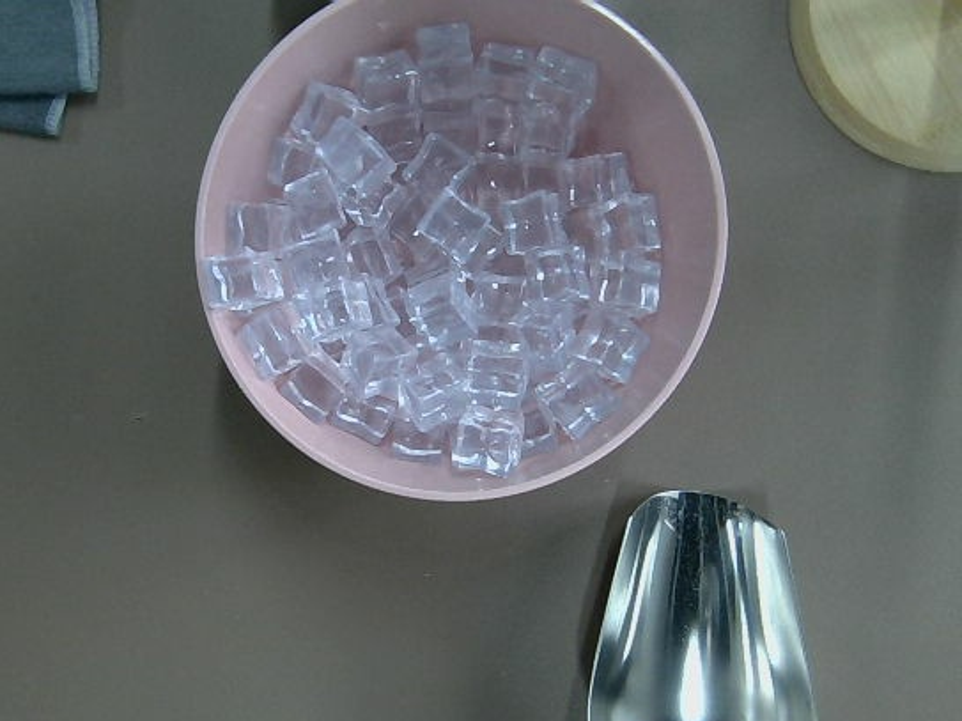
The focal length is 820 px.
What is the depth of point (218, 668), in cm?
41.7
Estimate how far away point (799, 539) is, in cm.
38.9
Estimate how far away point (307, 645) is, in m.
0.41
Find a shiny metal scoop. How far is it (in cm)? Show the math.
Position in the image: (700, 695)
Edges: (590, 686), (803, 650)
Size in pixels = √((803 − 590)² + (686 − 650)²) = 216 px
Actual size ≈ 9.6 cm
Distance = focal length × actual size / size in pixels = 820 × 9.6 / 216 = 36.4 cm
